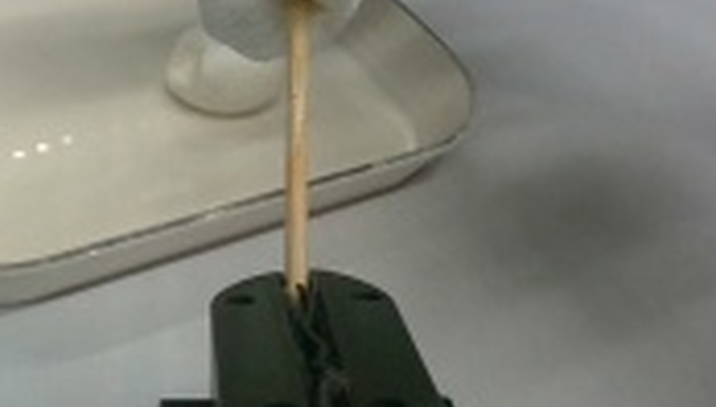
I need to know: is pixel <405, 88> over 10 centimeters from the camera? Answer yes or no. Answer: yes
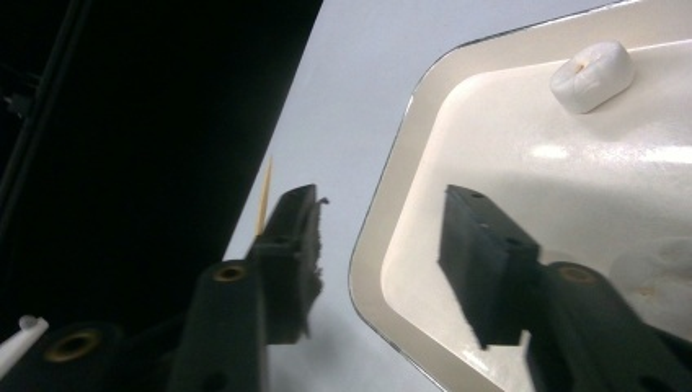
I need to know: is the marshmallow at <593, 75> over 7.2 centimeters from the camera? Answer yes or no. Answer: yes
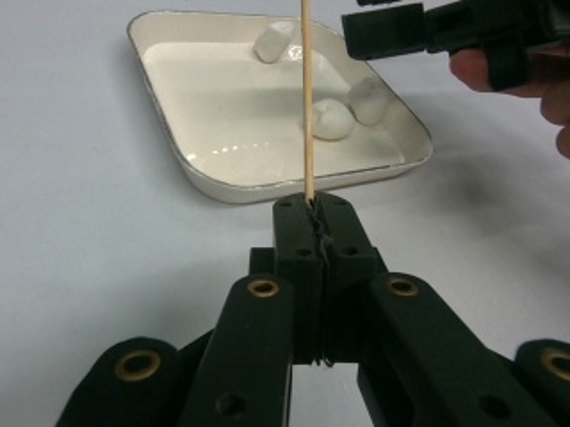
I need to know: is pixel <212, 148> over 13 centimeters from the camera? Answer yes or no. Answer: yes
